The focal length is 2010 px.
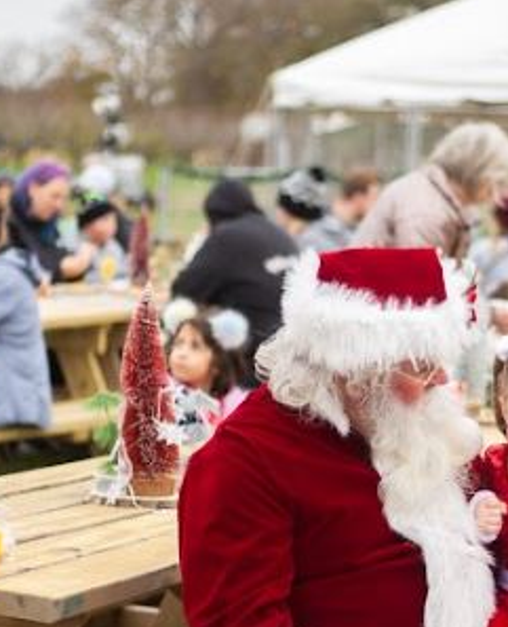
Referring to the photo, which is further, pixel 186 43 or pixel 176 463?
pixel 186 43

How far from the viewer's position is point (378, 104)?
70.3ft

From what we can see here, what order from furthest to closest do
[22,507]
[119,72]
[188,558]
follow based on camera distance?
[119,72] > [22,507] > [188,558]

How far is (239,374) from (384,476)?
282 cm

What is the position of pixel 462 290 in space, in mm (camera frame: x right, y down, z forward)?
(400, -45, 3844)

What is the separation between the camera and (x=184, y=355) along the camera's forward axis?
6.20 meters

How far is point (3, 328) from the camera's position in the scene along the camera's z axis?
8052 mm

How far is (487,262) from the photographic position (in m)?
10.0

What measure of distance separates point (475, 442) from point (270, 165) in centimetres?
2391

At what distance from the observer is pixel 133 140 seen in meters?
40.3

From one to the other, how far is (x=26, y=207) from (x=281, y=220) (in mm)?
1406

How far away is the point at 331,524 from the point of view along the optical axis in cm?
365

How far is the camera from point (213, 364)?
6279 mm

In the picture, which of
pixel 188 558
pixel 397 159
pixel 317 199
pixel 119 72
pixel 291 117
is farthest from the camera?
pixel 119 72

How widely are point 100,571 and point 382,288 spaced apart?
769 millimetres

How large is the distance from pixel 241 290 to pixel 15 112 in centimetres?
2928

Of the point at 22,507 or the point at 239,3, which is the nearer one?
the point at 22,507

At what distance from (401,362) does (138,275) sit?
26.0 feet

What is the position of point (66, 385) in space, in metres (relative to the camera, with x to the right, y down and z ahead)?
(-1.01, 0.39, 10.87)

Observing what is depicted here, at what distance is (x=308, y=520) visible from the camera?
11.9 feet

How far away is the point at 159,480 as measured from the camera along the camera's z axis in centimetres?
468

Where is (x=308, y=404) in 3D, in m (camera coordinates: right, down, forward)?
(0.10, 0.17, 3.67)

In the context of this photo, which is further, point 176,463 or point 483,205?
point 483,205
